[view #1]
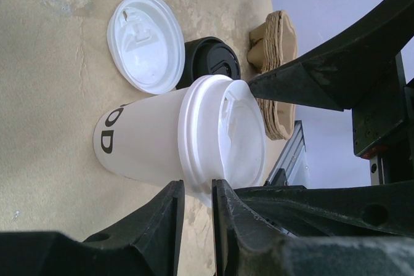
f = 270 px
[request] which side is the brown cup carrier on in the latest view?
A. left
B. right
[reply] B
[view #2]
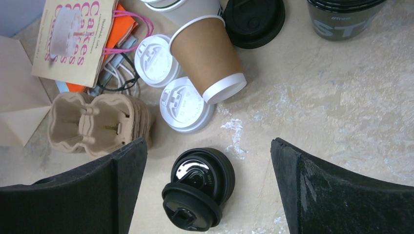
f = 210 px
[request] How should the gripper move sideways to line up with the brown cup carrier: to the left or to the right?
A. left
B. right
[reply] A
